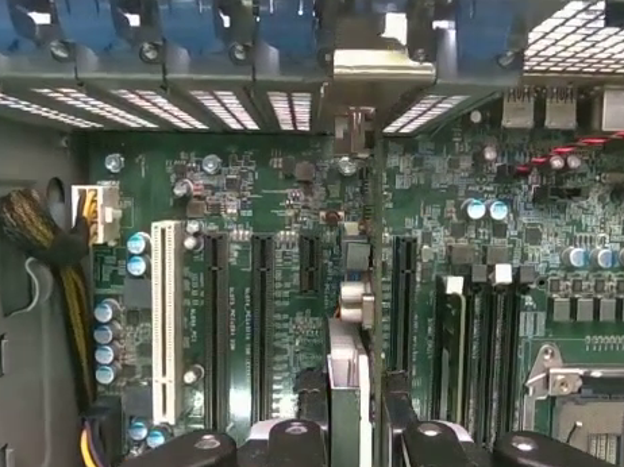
Determine whether the processor socket seen at (605, 402) is positioned at a distance of less than 6 in from the camera.
no

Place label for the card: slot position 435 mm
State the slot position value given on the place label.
435 mm

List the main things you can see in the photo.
A green circuit board with slots and capacitors, a bundle of cables, a metal case, an upright card and black gripper fingers.

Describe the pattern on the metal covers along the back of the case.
They have a mesh pattern of many small holes that let light through.

I'm trying to figure out if the green motherboard seen at (281, 186) or point (114, 77) is closer to the camera. Which?
point (114, 77)

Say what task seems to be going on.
The gripper seems to be inserting a card into a computer or removing one from it.

Would you say point (118, 22) lies more than 9 in from where the camera is?
no

